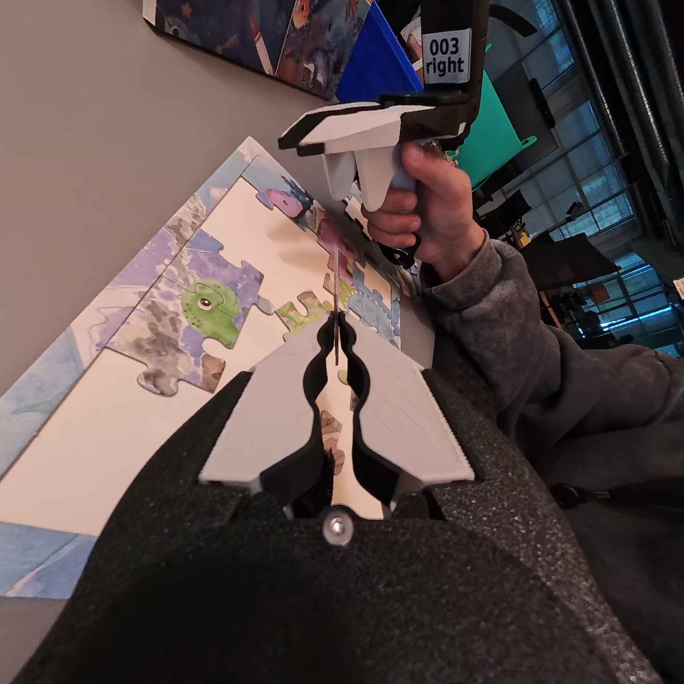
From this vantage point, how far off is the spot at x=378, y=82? 0.447 m
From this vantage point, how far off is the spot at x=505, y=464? 0.067 m
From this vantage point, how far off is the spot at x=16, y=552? 0.083 m
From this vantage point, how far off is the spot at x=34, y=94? 0.136 m
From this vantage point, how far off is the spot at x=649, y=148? 4.293 m
